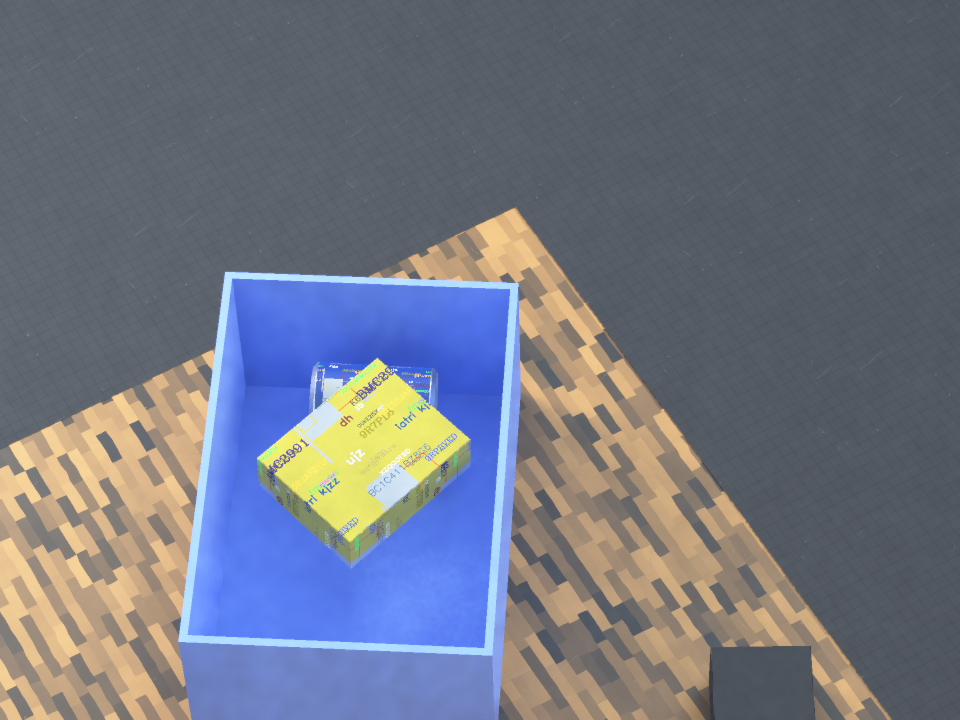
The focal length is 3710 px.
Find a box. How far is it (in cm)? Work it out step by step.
Location: (364, 462)
Edge pixels: (297, 519), (430, 404)
Size in pixels = √((430 - 297)² + (519 - 404)²) = 176 px
Real size ≈ 15.1 cm
Depth = focal length × real size / size in pixels = 3710 × 15.1 / 176 = 318.3 cm
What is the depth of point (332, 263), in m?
4.498
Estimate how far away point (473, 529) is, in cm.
331.7
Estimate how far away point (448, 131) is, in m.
4.611
